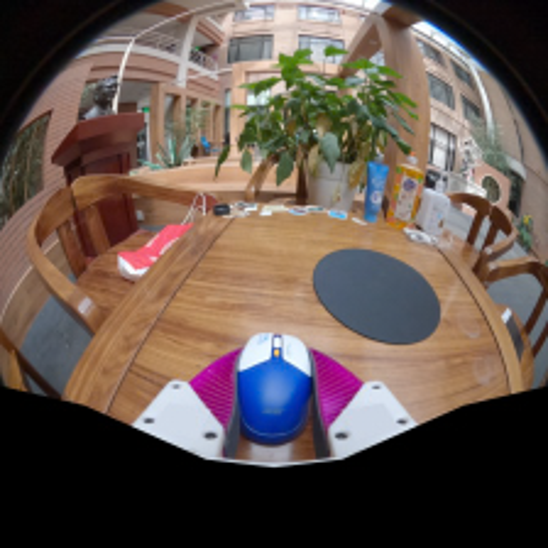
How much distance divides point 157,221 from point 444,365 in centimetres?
222.4

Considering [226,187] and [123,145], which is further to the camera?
[226,187]

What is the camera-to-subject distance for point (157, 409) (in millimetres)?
71

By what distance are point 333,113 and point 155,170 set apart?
100.31 inches

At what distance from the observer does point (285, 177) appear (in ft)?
2.700

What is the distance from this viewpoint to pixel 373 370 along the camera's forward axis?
18.5 cm

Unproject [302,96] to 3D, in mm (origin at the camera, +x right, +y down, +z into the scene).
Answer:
(116, -739, 655)

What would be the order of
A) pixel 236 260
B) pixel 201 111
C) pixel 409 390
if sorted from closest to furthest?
pixel 409 390 → pixel 236 260 → pixel 201 111

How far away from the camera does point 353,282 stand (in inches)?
11.71

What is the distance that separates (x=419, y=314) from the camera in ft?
0.800

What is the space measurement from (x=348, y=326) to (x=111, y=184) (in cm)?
101.6

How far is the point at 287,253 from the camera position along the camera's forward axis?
0.362 m

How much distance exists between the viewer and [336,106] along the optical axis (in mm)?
735

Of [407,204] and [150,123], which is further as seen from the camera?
[150,123]

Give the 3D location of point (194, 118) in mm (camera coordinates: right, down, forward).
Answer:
(-2240, -4339, 4489)

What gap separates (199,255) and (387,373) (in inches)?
12.61

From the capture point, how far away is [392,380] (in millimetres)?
173

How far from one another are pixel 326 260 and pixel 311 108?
2.496 feet

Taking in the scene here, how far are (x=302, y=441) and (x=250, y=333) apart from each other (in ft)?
0.414

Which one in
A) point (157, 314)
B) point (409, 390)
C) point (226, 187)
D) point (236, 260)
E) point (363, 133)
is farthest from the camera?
point (226, 187)

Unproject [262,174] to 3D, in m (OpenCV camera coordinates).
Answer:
(-0.055, -0.477, 0.962)

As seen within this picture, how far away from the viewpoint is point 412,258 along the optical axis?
0.373m

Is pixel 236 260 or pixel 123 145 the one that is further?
pixel 123 145
